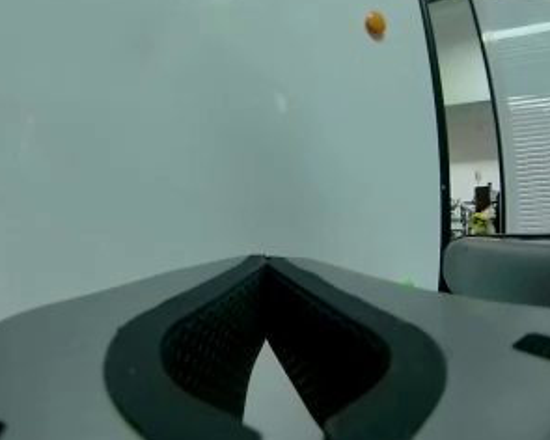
Looking through the camera, the orange magnet at pixel <373, 27> is about 261 mm away.
From where the picture was taken, the surface at <165, 60> is about 185 mm away.
For the surface at <496, 122> versus the surface at <284, 34>, the deeper object is the surface at <496, 122>.
The distance from the camera to the surface at <308, 75> is 238 mm.
Between the surface at <140, 12> and the surface at <357, 137>, the greater distance from the camera belongs to the surface at <357, 137>.
From the viewpoint of this photo, the surface at <306, 215> is 252 mm away.
